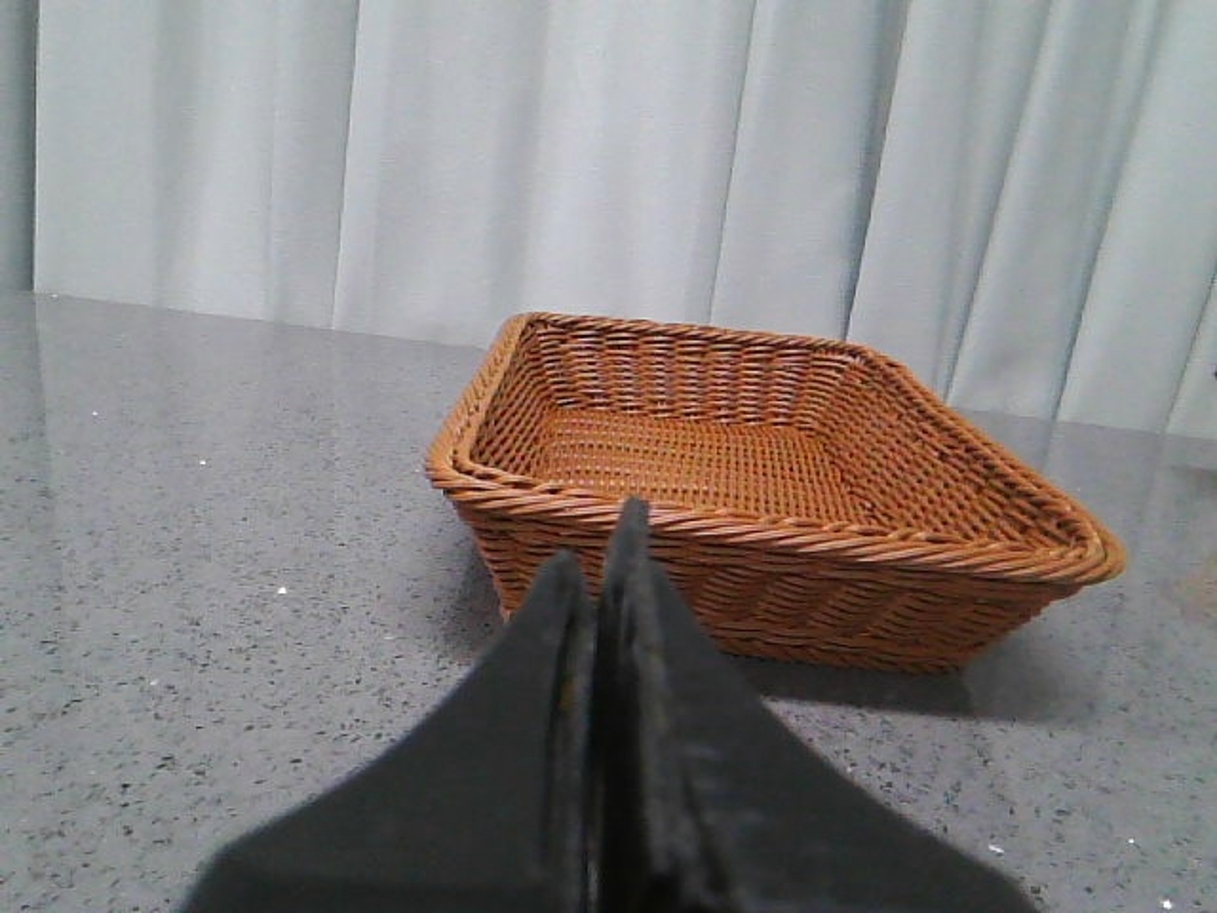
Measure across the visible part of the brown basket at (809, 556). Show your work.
Real span ≈ 24.0 cm
Opposite edges: (428, 455), (1108, 533)
Span in pixels = √((1108 - 428)² + (533 - 455)²) = 684 px
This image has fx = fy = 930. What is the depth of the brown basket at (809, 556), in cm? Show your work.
Depth = focal length × real span / span in pixels = 930 × 24.0 / 684 = 32.6 cm
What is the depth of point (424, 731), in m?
0.076
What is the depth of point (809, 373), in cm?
61.5
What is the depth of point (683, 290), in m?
0.781
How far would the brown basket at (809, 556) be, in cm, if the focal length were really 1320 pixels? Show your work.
Depth = focal length × real span / span in pixels = 1320 × 24.0 / 684 = 46.3 cm
